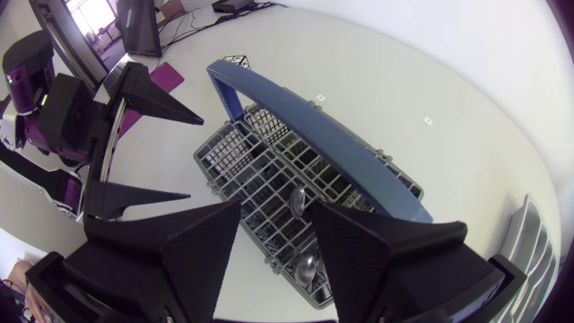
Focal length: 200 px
Between the spot at pixel (340,220) and the spot at pixel (448,92), what's the distance, in cm? 51.1
Which is further off, the spot at pixel (340,220) or the upright spoon at pixel (298,202)? upright spoon at pixel (298,202)
Depth estimate for the spot at pixel (448,92), please. Give it in cm. 35.6
Checking: how far is the spot at pixel (334,152) from the upright spoon at pixel (298,202), in cm? 8.6
Based on this photo, what's the distance between the spot at pixel (431,117) and the spot at pixel (336,23), in cm? 45.6
how far is the spot at pixel (385,160) from the spot at pixel (160,176) in real life
Give it in cm. 40.7
